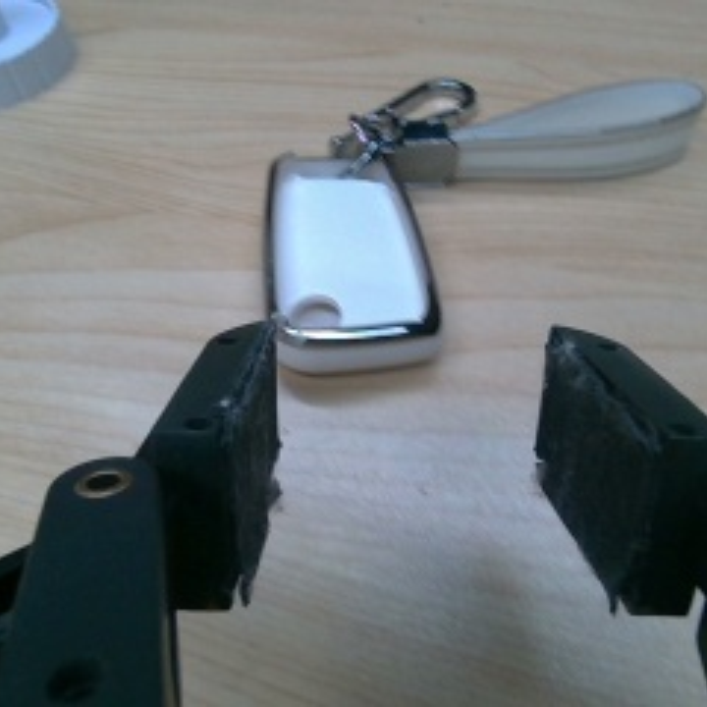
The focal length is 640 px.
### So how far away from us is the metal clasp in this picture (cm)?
17.9 cm

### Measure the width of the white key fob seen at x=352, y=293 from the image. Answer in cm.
3.8 cm

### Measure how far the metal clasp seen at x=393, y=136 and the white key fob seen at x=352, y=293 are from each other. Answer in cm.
5.6 cm

